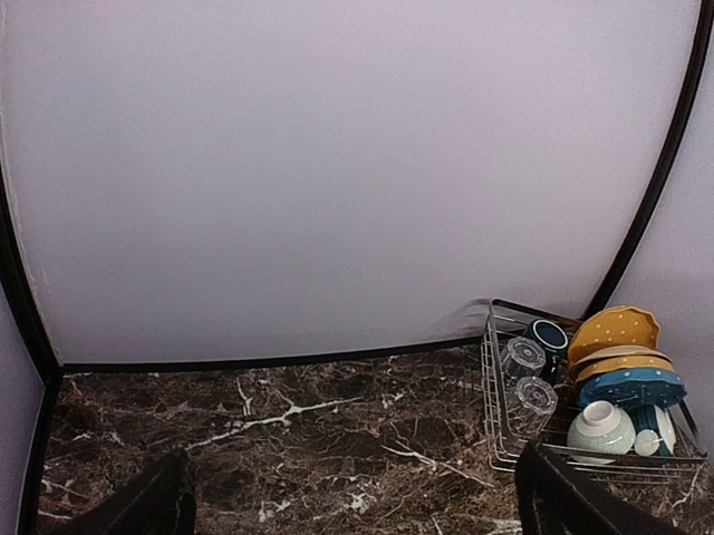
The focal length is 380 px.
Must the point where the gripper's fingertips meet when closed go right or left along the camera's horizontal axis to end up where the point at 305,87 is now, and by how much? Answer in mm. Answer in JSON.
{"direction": "left", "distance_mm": 50}

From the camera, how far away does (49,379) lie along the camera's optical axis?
0.445 m

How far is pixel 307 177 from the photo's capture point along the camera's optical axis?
460 mm

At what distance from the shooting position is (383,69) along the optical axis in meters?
0.409

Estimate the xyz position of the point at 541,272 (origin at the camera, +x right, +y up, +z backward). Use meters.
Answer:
(0.397, -0.008, -0.716)

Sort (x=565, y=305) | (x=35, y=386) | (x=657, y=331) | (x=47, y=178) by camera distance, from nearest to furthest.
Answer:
(x=47, y=178) → (x=35, y=386) → (x=657, y=331) → (x=565, y=305)

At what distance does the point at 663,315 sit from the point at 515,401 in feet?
1.885

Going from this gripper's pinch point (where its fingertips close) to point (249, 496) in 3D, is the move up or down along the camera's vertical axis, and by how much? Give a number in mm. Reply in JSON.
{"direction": "down", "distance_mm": 214}

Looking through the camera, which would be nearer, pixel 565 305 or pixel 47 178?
pixel 47 178

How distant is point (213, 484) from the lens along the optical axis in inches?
15.31

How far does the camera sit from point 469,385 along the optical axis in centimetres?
60.9

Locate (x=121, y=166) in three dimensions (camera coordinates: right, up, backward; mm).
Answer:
(-259, 117, -376)

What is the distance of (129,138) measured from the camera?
1.192 ft

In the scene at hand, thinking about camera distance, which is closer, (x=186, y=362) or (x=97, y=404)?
(x=97, y=404)

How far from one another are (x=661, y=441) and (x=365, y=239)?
0.550 m

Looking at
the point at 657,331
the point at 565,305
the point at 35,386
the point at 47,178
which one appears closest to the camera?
the point at 47,178

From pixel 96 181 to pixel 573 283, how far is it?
928 millimetres

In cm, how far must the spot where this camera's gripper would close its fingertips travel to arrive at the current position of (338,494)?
38.9

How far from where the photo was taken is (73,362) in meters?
0.493

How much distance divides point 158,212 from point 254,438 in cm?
31.2

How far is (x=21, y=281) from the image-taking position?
385 mm

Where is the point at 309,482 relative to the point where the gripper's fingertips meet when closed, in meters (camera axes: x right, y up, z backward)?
(-0.049, -0.208, -0.328)

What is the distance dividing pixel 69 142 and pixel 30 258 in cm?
17.5

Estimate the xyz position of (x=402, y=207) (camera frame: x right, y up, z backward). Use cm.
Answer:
(7.7, 8.5, -52.9)

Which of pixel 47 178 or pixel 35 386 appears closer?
pixel 47 178

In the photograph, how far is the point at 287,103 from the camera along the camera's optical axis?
40.1 cm

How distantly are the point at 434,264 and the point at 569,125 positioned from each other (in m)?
0.334
